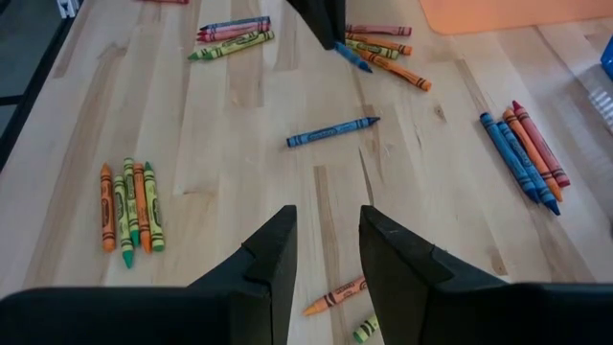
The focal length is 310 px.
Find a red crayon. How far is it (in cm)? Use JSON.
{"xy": [522, 115], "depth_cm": 28.2}
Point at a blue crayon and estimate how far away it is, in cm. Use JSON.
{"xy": [513, 164], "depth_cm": 25.9}
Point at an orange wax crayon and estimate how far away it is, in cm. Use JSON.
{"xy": [105, 173], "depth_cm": 29.4}
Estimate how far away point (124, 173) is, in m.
0.30
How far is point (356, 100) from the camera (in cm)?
31.8
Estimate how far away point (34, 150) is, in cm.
32.4
